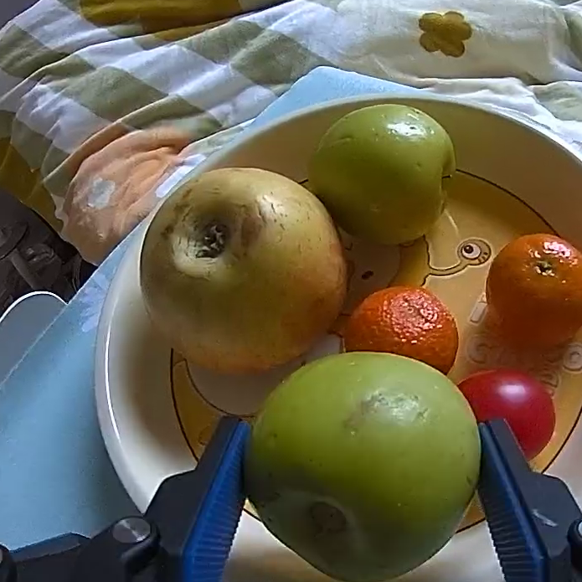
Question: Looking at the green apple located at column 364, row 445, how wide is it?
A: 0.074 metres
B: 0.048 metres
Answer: B

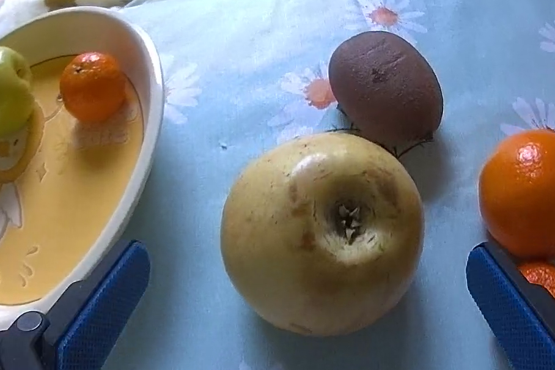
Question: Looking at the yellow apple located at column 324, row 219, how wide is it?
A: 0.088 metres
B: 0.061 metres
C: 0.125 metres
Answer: B

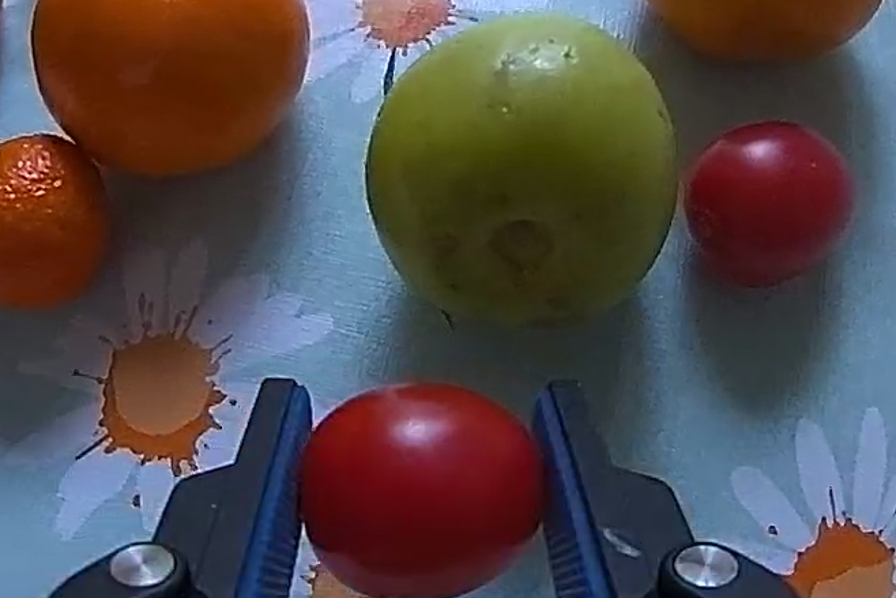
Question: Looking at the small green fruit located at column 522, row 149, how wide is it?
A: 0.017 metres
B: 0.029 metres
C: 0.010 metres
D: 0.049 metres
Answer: D

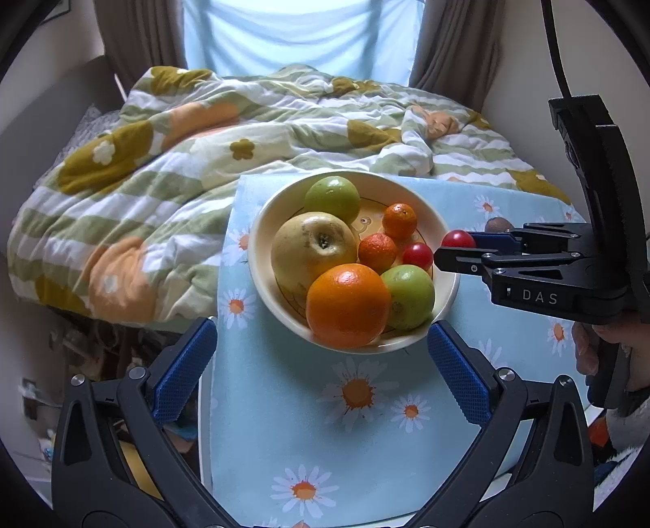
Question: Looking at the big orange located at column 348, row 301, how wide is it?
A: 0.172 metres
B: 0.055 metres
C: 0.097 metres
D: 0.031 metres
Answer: B

